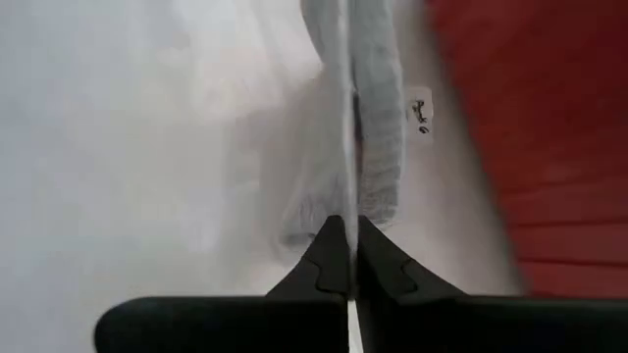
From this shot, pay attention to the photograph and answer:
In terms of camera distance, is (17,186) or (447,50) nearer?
(17,186)

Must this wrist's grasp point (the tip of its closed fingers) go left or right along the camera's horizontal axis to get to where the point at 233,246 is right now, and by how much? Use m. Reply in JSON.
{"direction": "left", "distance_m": 0.077}

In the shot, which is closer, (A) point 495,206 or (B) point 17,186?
(B) point 17,186

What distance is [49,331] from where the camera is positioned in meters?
0.21

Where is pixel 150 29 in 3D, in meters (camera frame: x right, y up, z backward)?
(-0.144, 0.129, -0.275)

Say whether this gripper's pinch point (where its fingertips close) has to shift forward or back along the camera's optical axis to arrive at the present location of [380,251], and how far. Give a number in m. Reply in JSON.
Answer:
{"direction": "back", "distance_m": 0.032}

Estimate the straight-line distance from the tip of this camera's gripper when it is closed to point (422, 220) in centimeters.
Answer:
21.6

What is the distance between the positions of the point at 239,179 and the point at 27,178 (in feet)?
0.50

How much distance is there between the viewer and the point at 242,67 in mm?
290

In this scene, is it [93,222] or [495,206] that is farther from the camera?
[495,206]

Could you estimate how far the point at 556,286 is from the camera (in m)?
0.28

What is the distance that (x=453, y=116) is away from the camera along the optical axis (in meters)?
0.34

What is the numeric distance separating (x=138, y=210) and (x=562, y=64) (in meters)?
0.34

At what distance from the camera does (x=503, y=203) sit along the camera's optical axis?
0.32 meters

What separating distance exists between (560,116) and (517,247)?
138 millimetres

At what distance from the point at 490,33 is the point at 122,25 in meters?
0.32

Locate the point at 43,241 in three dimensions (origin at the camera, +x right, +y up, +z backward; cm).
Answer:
(-19.5, -4.6, -22.6)

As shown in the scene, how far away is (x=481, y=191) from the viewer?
328 mm

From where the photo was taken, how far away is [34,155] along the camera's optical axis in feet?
0.77

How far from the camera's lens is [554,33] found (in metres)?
0.23

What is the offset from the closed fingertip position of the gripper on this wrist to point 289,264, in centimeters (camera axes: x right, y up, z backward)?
(-3.2, -5.3, -15.5)

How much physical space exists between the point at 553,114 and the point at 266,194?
23.8cm

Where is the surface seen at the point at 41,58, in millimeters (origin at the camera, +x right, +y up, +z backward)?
(-216, 94, -248)

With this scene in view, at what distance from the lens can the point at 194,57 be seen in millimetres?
280

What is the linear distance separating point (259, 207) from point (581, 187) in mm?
251
